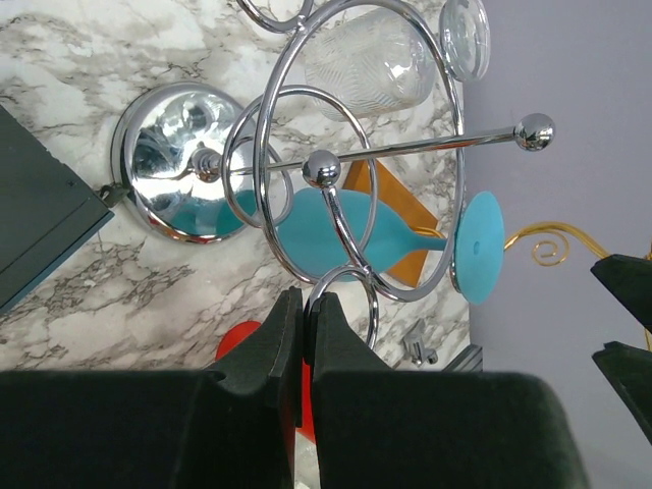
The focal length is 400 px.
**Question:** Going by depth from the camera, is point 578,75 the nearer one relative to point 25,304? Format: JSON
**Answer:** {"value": false}

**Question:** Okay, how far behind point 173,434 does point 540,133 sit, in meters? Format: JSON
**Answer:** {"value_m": 0.112}

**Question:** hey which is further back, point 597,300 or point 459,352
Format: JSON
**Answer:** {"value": "point 459,352"}

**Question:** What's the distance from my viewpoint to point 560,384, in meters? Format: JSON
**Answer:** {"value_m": 0.779}

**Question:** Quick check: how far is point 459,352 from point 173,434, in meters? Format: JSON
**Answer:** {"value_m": 0.880}

